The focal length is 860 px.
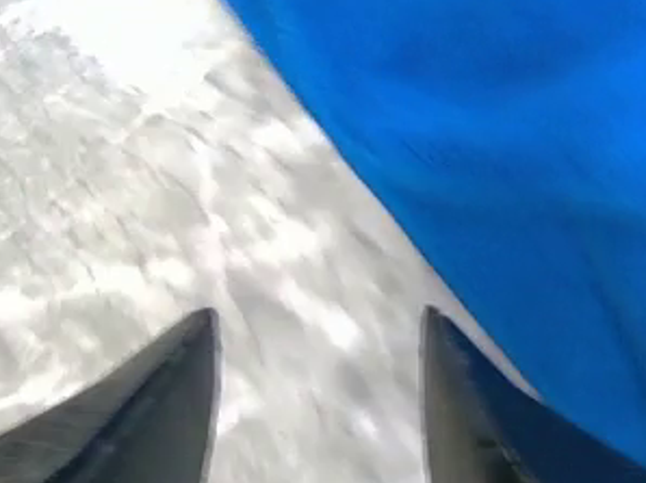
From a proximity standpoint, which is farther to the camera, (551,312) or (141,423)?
(551,312)

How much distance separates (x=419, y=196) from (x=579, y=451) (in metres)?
0.128

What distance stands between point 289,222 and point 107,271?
0.051 meters

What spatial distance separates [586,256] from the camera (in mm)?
209

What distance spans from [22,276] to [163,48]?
7.2cm

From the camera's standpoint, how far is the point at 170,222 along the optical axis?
21.9 cm

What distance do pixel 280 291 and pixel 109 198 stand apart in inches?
1.96

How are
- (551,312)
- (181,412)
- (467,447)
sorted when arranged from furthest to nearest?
(551,312), (181,412), (467,447)

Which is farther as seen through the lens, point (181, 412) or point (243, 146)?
point (243, 146)

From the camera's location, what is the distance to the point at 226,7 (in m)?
0.202

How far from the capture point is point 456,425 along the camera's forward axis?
10.5 centimetres

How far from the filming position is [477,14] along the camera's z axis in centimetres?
19.4

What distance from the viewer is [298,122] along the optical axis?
20.9cm

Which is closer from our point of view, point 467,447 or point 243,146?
point 467,447

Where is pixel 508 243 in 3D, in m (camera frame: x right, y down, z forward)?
(0.046, 0.001, 0.210)

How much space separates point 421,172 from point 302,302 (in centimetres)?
4.6

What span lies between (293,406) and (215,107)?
0.272ft

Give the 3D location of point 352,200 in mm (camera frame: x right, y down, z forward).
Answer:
(7, -10, 213)

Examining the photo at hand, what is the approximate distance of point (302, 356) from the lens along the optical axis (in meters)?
0.227

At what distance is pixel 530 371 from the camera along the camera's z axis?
22.2 centimetres

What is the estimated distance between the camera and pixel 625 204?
20.2cm

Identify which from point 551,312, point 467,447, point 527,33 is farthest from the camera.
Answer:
point 551,312

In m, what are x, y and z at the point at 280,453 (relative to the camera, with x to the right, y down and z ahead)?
(-0.012, 0.059, 0.237)
